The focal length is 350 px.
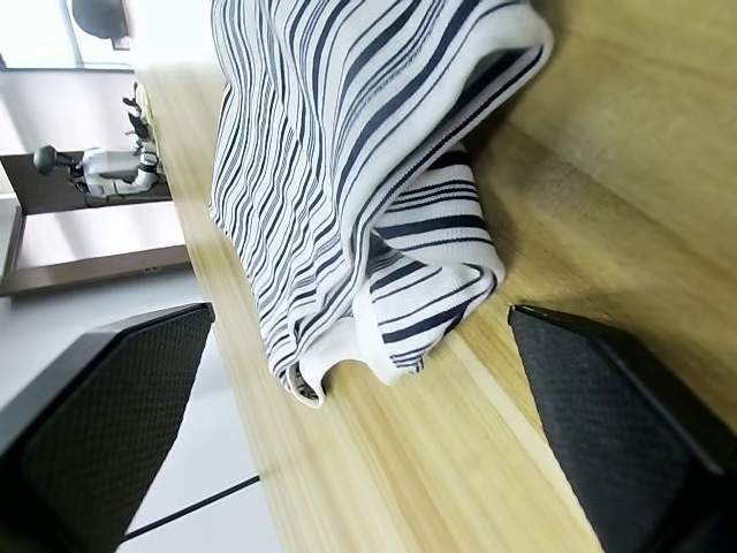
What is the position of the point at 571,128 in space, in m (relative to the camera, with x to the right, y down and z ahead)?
(0.042, -0.035, 0.073)

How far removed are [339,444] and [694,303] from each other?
232 millimetres

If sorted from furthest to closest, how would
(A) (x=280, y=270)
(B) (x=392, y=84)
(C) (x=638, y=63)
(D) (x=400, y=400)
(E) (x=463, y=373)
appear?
(A) (x=280, y=270) → (D) (x=400, y=400) → (E) (x=463, y=373) → (B) (x=392, y=84) → (C) (x=638, y=63)

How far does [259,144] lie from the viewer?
0.694ft

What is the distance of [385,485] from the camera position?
0.195 meters

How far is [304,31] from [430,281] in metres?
0.089

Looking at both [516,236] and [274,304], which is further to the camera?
[274,304]

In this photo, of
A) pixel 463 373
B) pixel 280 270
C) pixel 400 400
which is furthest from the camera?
pixel 280 270

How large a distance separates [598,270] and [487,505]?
0.300 feet

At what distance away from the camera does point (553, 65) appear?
0.073 metres

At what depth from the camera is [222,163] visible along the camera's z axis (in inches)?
10.84

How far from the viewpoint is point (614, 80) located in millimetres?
64

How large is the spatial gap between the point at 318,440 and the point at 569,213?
0.922 ft

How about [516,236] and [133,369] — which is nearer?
[133,369]

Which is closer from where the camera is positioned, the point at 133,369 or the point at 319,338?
the point at 133,369

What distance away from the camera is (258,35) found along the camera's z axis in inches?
6.58

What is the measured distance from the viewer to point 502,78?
0.076 m

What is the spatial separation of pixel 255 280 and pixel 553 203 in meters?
0.236

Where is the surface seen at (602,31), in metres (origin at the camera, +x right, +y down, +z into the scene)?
(0.043, -0.049, 0.064)

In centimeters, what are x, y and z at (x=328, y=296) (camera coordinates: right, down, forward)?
(-2.0, 0.1, 16.8)

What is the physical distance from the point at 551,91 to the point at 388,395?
0.134 metres

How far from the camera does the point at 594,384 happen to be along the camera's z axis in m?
0.058

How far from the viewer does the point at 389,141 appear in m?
0.084
